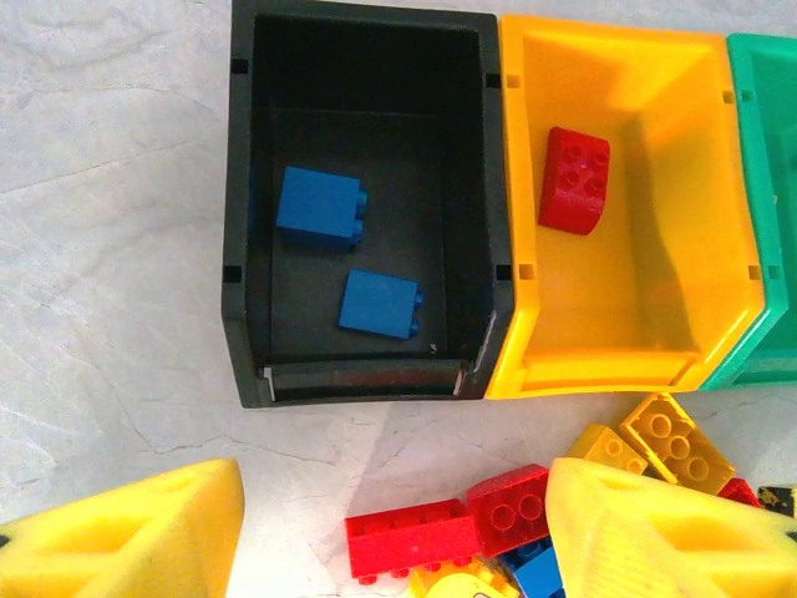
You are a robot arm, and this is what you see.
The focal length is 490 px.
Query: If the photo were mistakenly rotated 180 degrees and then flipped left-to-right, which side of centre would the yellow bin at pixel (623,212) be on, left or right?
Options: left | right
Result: right
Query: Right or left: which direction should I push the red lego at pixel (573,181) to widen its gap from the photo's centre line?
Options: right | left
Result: right
